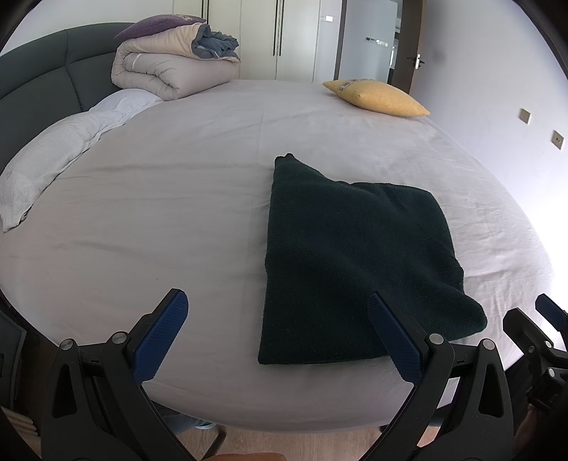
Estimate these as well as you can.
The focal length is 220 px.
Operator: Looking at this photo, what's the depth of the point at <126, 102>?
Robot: 0.7 metres
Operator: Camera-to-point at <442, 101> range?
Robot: 1.6 metres
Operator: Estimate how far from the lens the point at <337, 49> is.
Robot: 2.1 metres
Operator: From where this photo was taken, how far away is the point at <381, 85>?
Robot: 0.7 metres
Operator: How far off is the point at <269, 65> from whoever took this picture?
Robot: 1.9 metres
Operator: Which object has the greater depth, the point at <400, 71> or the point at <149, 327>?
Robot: the point at <400, 71>
